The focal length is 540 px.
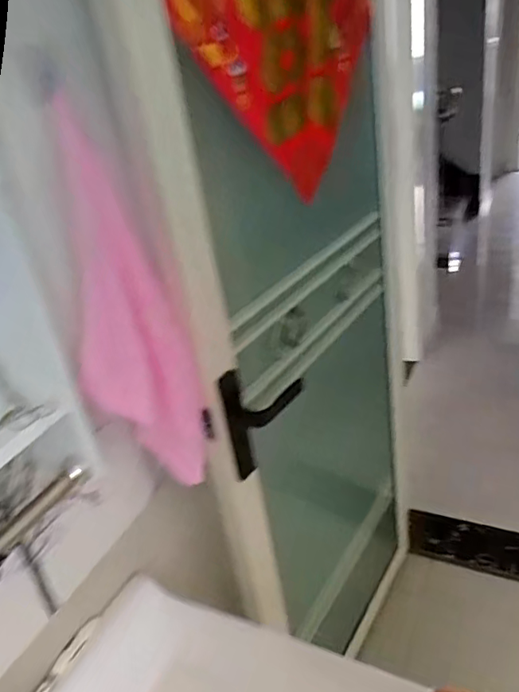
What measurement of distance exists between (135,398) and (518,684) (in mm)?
1460

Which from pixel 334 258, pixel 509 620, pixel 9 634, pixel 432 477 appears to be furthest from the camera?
pixel 432 477

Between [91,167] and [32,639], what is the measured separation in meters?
0.533

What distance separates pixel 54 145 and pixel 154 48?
147 millimetres

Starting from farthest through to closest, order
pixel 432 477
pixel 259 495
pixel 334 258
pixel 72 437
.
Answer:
pixel 432 477 > pixel 334 258 > pixel 259 495 > pixel 72 437

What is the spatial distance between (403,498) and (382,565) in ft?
0.858

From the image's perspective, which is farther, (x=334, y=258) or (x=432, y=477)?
(x=432, y=477)

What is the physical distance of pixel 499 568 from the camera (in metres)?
1.583

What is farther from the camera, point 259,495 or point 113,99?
point 259,495

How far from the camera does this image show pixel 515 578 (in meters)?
1.552

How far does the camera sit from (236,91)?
689mm

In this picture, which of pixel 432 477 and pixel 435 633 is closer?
pixel 435 633

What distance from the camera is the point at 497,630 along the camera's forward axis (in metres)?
1.529

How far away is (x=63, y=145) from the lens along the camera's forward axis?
55.2 centimetres

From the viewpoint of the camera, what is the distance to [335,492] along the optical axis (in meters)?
2.013

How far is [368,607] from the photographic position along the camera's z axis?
1.606 m

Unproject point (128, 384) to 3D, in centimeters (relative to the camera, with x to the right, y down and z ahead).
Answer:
(-15.5, 4.6, 64.0)

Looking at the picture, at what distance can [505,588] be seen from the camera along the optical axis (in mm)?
1549

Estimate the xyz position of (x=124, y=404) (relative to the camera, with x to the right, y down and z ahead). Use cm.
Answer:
(-16.0, 6.9, 64.2)

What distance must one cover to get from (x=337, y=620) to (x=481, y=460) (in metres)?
0.742

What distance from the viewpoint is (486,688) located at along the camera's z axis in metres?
1.490

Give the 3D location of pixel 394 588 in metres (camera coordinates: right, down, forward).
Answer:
(0.406, 0.729, 1.625)

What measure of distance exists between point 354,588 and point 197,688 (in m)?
1.092
